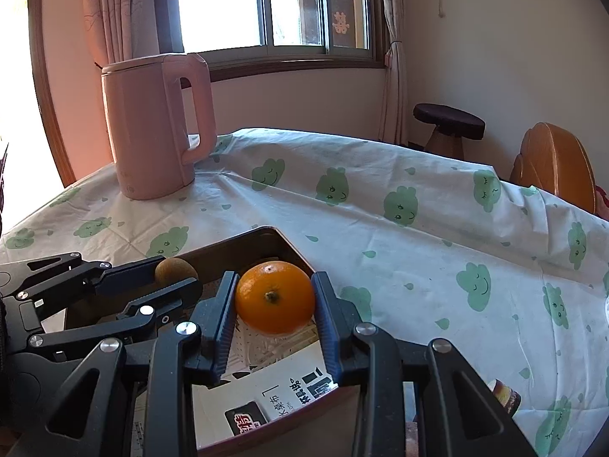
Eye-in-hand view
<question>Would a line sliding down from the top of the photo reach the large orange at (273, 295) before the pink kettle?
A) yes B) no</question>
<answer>B)</answer>
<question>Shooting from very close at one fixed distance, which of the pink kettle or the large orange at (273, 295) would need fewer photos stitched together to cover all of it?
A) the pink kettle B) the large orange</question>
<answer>B)</answer>
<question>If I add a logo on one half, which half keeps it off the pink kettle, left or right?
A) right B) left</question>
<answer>A)</answer>
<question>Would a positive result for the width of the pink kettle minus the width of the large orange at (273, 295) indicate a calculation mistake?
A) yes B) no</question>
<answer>B)</answer>
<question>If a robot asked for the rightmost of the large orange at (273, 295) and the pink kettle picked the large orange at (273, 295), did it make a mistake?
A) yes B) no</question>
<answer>B)</answer>
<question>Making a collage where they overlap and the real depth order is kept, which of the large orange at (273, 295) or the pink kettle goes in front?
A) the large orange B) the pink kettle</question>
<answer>A)</answer>
